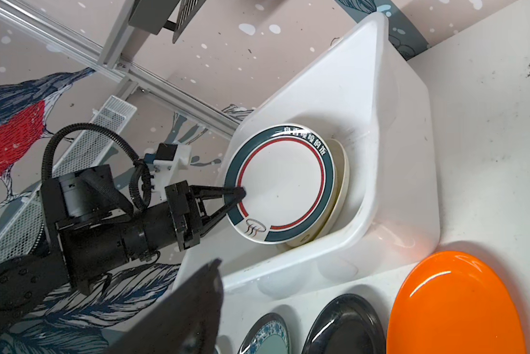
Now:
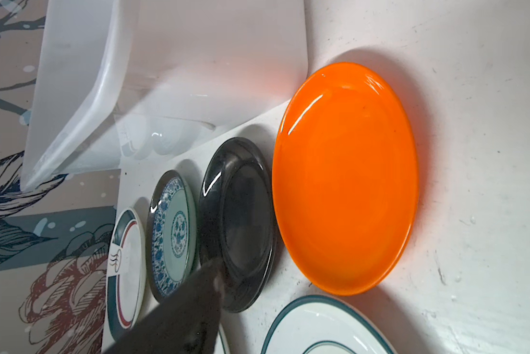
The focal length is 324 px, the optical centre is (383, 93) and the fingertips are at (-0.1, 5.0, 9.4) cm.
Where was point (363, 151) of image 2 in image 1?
[473, 328]
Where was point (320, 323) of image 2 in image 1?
out of view
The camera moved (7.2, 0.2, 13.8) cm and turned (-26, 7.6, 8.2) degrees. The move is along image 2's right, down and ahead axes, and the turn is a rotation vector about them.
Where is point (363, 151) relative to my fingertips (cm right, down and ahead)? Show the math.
Same point in image 1: (473, 328)
Lens distortion: small
Corrected for the turn = (473, 328) rotated by (26, -7.6, -8.2) degrees = (433, 138)
Disparity in x = 433 - 363 = 70 px
Pixels from centre = 433 - 383 = 50 px
Depth = (focal length · move right - pixels from centre · move ahead) / disparity = (324 · 7.2 - 50 · 13.8) / 70 = (2332.8 - 690) / 70 = 1642.8 / 70 = 23.5 cm
Right of the camera ≈ -1.5 cm
Down from the camera ≈ 3.9 cm
From the fingertips = (right, down, depth) - fingertips = (-1.5, 3.9, 23.5) - (-0.1, 5.0, 9.4) = (-1.4, -1.1, 14.1) cm
Is that point where the fingertips would close? no
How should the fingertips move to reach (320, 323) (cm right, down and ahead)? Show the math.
Same point in image 1: out of view, so can't triangulate
Depth ≈ 23.5 cm
Right of the camera ≈ -4.6 cm
Down from the camera ≈ 15.7 cm
From the fingertips = (right, down, depth) - fingertips = (-4.6, 15.7, 23.5) - (-0.1, 5.0, 9.4) = (-4.5, 10.7, 14.1) cm
Is that point where the fingertips would close? no
